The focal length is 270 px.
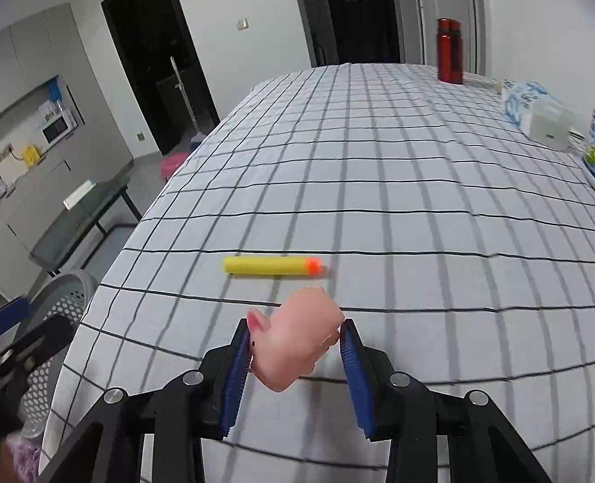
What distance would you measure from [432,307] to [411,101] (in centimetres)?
42.2

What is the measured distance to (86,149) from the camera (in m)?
1.972

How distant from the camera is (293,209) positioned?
243 mm

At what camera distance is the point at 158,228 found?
267mm

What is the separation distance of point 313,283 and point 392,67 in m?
0.841

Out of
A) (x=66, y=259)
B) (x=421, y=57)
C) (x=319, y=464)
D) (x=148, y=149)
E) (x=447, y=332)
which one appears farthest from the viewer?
(x=148, y=149)

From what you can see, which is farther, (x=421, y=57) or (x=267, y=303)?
(x=421, y=57)

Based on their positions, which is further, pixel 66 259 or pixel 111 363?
pixel 66 259

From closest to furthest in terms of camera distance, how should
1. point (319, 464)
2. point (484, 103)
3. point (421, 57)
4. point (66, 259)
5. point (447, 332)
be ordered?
point (319, 464)
point (447, 332)
point (484, 103)
point (66, 259)
point (421, 57)

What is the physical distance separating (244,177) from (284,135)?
111mm

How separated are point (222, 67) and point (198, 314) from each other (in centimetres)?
234.4

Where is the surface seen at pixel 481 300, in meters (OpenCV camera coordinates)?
(0.122, 0.036, 0.146)

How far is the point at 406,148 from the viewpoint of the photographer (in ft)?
0.956

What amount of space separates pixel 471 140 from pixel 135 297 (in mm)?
432

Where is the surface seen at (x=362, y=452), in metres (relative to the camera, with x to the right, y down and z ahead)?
(0.033, 0.104, 0.101)

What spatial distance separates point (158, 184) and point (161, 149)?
70.7 centimetres

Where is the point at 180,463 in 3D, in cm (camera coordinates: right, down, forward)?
(-2.6, 4.7, 3.9)

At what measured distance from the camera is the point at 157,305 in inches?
7.62

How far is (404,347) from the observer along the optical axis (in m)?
0.138

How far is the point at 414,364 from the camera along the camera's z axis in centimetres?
12.9

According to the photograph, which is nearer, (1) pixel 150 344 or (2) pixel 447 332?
(2) pixel 447 332

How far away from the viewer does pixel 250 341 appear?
10.3cm

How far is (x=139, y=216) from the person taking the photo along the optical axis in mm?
1361
